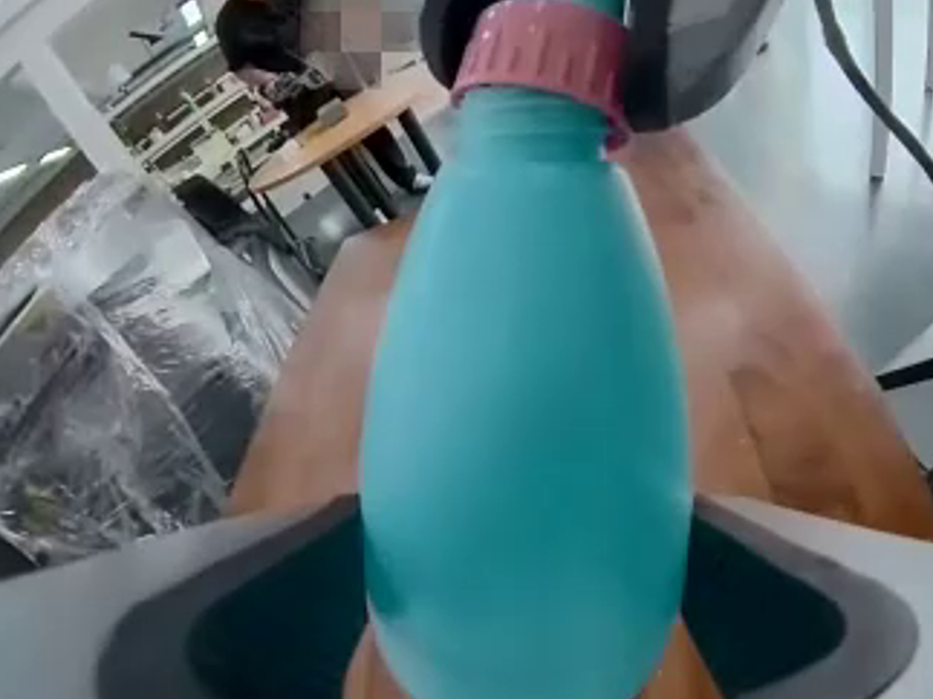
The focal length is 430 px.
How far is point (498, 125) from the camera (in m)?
0.06
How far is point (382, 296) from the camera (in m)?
0.55
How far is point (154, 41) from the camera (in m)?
2.83
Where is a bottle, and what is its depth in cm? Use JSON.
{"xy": [521, 457], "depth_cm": 6.0}
